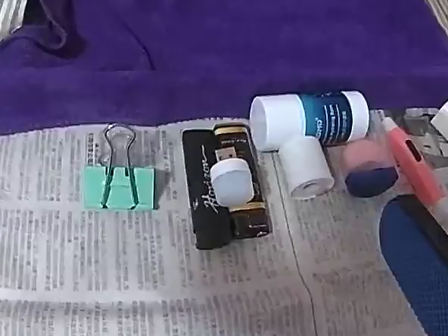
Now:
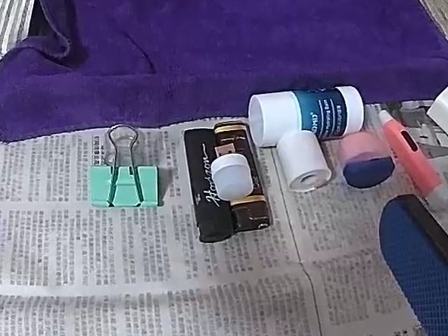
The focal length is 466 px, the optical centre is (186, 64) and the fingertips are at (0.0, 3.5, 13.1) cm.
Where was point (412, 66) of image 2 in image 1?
[418, 73]
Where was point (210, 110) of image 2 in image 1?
[210, 111]
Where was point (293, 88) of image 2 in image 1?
[298, 91]
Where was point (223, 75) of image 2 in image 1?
[226, 74]
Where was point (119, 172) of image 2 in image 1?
[114, 173]
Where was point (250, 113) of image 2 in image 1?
[252, 115]
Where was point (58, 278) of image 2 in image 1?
[48, 282]
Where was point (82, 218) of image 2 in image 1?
[73, 220]
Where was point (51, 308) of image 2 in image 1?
[40, 314]
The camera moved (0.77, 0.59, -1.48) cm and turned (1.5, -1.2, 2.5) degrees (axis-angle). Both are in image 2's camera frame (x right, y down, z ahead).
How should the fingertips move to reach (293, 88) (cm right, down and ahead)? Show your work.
Same point in image 1: (298, 91)
Lens distortion: small
Without the rotation = (298, 91) rotated by (-1.5, 1.2, -2.5) degrees = (310, 98)
Disparity in x = 310 - 293 = 17 px
Pixels from centre = 310 - 186 = 124 px
Depth = (focal length × move right - pixels from centre × move ahead) / disparity = (466 × 0.77 - 124 × (-1.48)) / 17 = (358.82 - (-183.52)) / 17 = 542.34 / 17 = 31.9 cm
Right of the camera = (x - centre x) × depth / focal length = (293 - 186) × 31.9 / 466 = 7.3 cm
Down from the camera = (y - centre y) × depth / focal length = (88 - 64) × 31.9 / 466 = 1.6 cm
Offset = (right, down, depth) - fingertips = (7.3, 1.6, 31.9) - (0.0, 3.5, 13.1) = (7.3, -1.9, 18.8) cm
Between the fingers? no
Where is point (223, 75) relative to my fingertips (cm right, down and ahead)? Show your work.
Same point in image 1: (226, 74)
Lens distortion: small
Without the rotation = (226, 74) rotated by (-1.5, 1.2, -2.5) degrees = (237, 84)
Disparity in x = 237 - 223 = 14 px
Pixels from centre = 237 - 186 = 51 px
Depth = (focal length × move right - pixels from centre × move ahead) / disparity = (466 × 0.77 - 51 × (-1.48)) / 14 = (358.82 - (-75.48)) / 14 = 434.3 / 14 = 31.0 cm
Right of the camera = (x - centre x) × depth / focal length = (223 - 186) × 31.0 / 466 = 2.5 cm
Down from the camera = (y - centre y) × depth / focal length = (75 - 64) × 31.0 / 466 = 0.7 cm
Offset = (right, down, depth) - fingertips = (2.5, 0.7, 31.0) - (0.0, 3.5, 13.1) = (2.5, -2.8, 17.9) cm
Between the fingers? no
